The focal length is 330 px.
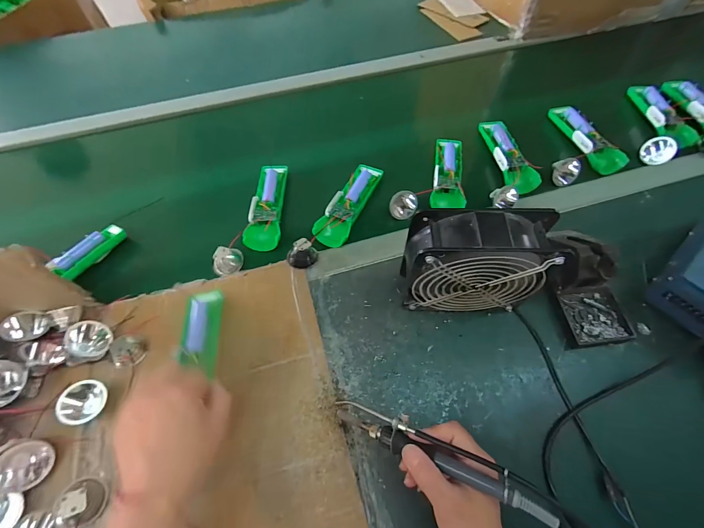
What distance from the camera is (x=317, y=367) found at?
393 mm

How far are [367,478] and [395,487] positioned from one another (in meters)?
0.03

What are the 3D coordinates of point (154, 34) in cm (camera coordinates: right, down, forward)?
(-46.9, -54.5, 78.3)

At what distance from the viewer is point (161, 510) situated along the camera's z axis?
243mm

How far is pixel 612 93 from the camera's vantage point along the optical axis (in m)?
0.66

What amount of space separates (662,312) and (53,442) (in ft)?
2.21

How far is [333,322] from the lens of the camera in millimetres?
421

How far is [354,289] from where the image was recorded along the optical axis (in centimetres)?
44.7

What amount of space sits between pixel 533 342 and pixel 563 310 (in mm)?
54

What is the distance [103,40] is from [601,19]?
1.06 m

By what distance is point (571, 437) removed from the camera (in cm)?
34.8

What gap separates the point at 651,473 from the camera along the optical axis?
1.411ft

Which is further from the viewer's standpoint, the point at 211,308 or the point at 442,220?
the point at 211,308

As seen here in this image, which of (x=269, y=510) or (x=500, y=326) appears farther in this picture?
(x=500, y=326)

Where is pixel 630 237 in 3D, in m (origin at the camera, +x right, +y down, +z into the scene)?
(0.374, -0.035, 0.443)

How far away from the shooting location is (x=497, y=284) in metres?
0.35

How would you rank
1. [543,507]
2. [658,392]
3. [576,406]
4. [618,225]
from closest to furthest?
[543,507] → [576,406] → [658,392] → [618,225]

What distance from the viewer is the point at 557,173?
1.595 ft

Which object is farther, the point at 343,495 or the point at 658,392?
the point at 658,392

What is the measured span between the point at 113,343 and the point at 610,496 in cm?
54.1

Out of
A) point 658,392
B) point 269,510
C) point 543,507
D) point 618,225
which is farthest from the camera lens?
point 618,225

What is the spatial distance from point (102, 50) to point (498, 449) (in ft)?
3.69

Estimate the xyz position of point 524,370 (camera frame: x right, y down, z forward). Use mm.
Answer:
(202, 124, 385)
